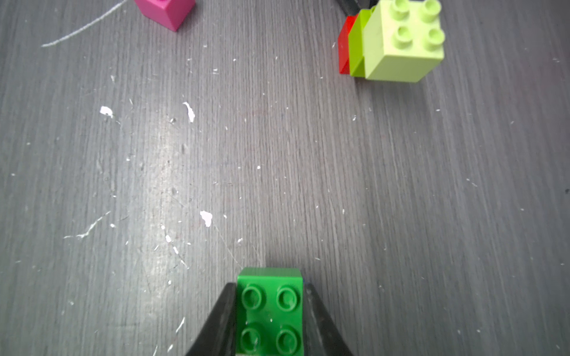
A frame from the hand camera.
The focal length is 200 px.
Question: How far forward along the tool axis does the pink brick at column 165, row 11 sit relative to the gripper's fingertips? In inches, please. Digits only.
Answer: 4.7

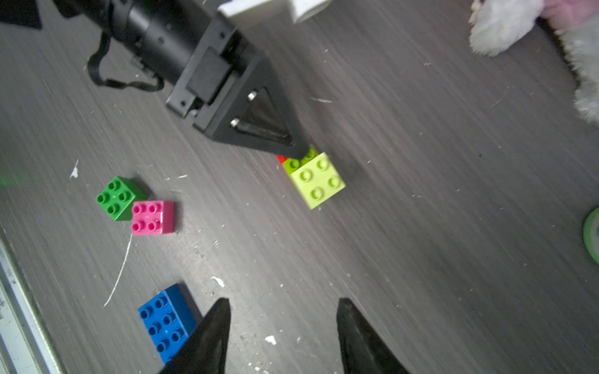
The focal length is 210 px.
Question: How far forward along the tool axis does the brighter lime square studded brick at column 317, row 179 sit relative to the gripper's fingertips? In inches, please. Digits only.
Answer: 3.5

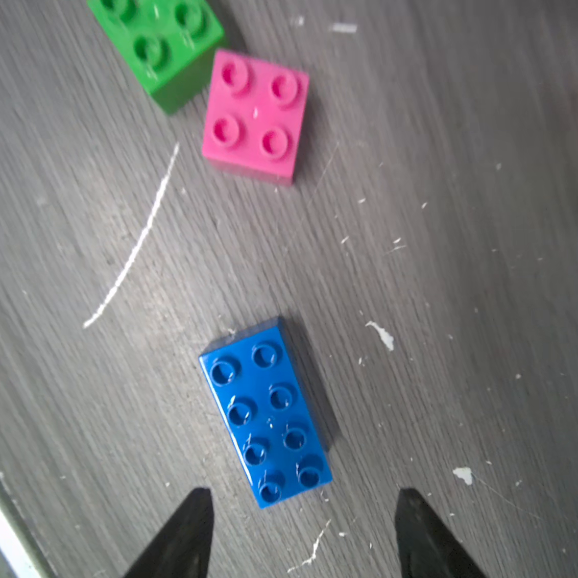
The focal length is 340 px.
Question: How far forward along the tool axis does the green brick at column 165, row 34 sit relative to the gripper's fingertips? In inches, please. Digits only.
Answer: 2.8

